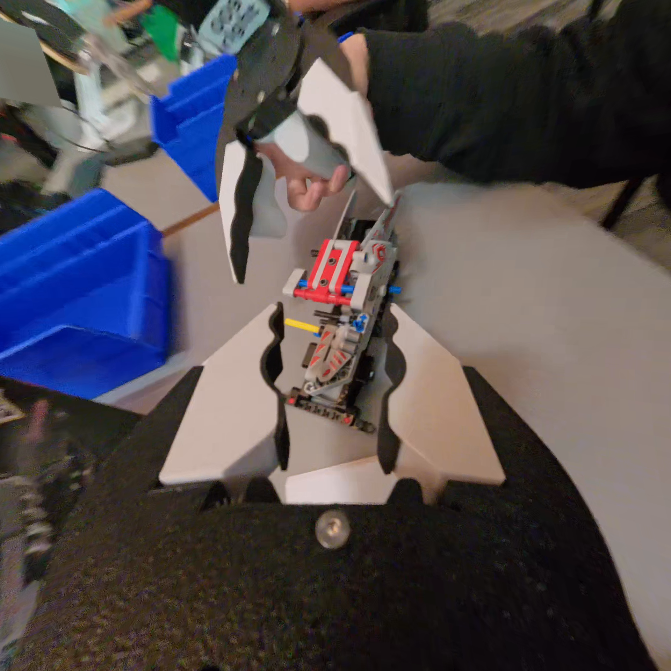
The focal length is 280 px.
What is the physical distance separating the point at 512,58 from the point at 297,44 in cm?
18.5

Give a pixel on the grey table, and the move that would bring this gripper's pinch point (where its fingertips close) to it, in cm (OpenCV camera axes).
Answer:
(508, 326), offset (13.7, 0.8, 7.1)

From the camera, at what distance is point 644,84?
21.2cm

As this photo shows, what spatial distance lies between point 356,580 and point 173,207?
0.569 meters

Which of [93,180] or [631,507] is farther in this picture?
[93,180]

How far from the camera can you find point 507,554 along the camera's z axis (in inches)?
1.85

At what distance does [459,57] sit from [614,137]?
15.0cm

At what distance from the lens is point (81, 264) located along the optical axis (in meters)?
0.376

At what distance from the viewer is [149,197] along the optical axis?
517 millimetres

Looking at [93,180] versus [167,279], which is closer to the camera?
[167,279]

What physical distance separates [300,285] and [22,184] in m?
4.347

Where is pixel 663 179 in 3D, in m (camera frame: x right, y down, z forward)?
(0.326, -0.155, 0.280)

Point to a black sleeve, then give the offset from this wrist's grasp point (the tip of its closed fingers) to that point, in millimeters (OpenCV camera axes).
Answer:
(508, 101), offset (147, -183, 86)

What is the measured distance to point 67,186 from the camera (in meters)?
0.666

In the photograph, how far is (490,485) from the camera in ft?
0.200

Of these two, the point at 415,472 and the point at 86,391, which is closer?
the point at 415,472

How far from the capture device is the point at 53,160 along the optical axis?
271.8 centimetres

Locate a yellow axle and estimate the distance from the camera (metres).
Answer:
(301, 324), 0.205 metres

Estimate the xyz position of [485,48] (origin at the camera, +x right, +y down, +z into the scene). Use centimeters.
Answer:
(12.1, -23.2, 22.8)

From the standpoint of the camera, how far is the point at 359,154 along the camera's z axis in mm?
148
